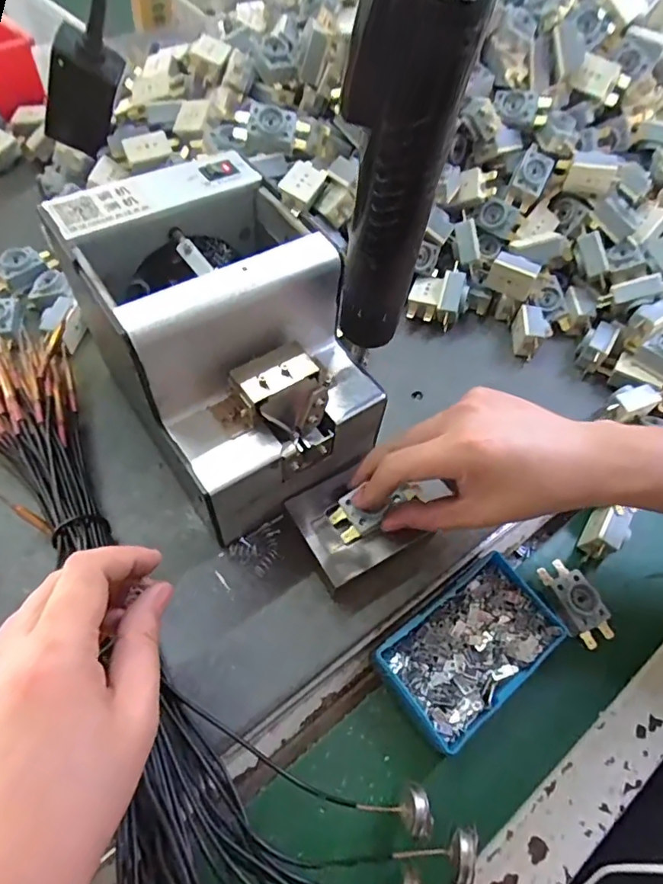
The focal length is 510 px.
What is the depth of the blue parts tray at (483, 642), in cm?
33.6
